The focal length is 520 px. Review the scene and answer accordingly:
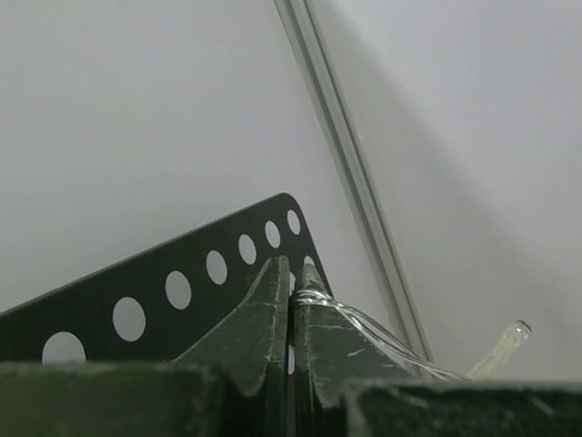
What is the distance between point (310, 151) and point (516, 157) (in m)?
0.23

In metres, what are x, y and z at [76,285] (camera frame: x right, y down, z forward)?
(-0.099, 0.031, 0.240)

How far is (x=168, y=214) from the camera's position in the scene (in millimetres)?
400

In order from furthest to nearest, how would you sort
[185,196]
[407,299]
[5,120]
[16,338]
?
[407,299]
[185,196]
[5,120]
[16,338]

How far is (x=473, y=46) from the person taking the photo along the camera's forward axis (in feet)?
1.81

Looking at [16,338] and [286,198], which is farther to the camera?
[286,198]

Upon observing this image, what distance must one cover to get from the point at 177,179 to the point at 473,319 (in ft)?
1.57

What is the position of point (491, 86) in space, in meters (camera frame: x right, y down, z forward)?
(0.217, -0.144, 0.560)

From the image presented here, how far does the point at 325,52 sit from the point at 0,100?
1.366 feet

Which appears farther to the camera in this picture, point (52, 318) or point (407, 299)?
point (407, 299)

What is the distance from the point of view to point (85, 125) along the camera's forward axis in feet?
1.14

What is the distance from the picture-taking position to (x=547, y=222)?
0.60 meters

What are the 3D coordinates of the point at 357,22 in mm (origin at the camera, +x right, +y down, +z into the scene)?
(78, -228, 599)

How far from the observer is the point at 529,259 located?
0.63 meters

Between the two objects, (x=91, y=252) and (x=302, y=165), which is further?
(x=302, y=165)

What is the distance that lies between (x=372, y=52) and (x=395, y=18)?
46 mm

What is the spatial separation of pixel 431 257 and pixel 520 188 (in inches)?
5.97

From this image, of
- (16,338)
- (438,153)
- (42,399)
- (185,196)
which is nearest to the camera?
(42,399)

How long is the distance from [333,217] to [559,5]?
0.32m

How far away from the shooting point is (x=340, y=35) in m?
0.62

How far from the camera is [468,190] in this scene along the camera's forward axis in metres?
0.63

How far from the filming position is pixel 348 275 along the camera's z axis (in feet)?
2.13

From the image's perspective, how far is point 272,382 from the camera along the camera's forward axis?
0.07 meters
